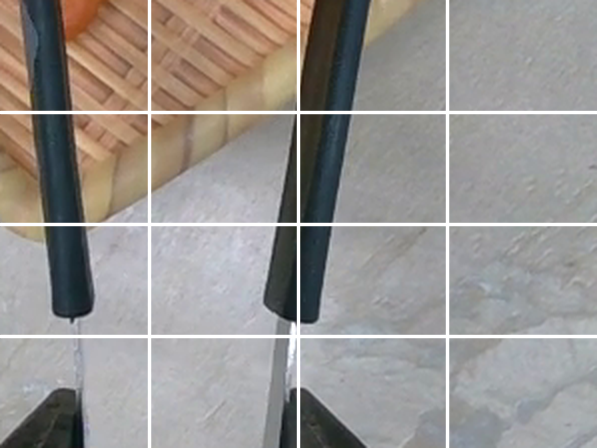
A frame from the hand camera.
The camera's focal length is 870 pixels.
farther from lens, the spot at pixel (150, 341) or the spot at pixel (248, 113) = The spot at pixel (150, 341)
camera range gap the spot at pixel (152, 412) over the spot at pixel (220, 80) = 62 millimetres
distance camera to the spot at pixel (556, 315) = 238 millimetres
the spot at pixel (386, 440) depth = 248 millimetres
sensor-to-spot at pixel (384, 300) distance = 231 millimetres
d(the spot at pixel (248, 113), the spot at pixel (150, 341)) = 82 millimetres
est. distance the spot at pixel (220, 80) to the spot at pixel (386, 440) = 123 millimetres
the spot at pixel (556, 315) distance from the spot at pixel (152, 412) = 112 millimetres
